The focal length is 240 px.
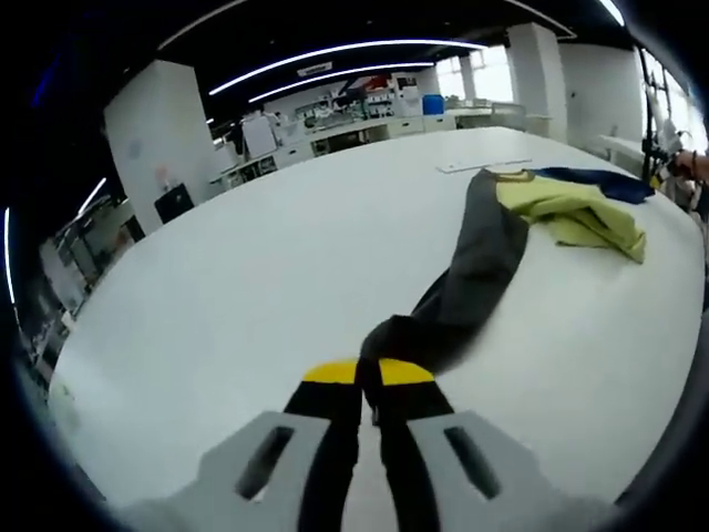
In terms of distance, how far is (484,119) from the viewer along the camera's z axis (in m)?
2.462

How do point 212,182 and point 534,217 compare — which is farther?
point 212,182

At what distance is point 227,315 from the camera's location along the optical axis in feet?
0.821

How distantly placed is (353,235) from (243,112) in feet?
21.819

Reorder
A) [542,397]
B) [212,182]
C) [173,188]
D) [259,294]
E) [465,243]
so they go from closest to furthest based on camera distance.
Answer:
[542,397]
[465,243]
[259,294]
[173,188]
[212,182]

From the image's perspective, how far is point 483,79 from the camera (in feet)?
13.073

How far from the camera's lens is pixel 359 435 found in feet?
0.412

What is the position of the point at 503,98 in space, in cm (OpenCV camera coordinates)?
(323.1, -379.7, 374.6)

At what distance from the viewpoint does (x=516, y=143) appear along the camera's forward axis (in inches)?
25.75

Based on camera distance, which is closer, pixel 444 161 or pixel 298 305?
pixel 298 305

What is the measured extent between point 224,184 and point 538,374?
2970 mm

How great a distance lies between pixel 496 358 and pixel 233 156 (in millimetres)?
2628

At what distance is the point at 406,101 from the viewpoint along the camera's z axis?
2.083 meters

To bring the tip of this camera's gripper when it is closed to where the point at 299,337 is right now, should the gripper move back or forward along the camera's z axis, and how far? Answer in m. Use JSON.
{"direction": "forward", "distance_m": 0.081}

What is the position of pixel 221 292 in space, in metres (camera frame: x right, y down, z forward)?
(-0.211, 0.046, 0.293)

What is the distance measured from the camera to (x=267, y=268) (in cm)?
31.3

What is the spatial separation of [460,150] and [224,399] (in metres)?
0.789

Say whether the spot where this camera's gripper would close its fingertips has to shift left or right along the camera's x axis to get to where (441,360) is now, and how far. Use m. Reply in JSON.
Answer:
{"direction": "right", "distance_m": 0.060}

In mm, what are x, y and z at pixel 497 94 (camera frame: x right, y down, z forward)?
(3172, -3963, 3848)

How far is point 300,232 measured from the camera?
14.98 inches

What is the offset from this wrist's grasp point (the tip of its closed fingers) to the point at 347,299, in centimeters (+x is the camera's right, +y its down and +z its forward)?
(-1.6, -1.1, 11.0)

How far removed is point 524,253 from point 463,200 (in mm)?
161

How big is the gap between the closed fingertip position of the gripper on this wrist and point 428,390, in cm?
5.3

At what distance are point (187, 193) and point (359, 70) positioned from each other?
584.8 cm

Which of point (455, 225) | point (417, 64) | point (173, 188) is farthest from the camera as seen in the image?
point (417, 64)

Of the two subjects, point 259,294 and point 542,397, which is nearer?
point 542,397

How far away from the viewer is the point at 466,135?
830 millimetres
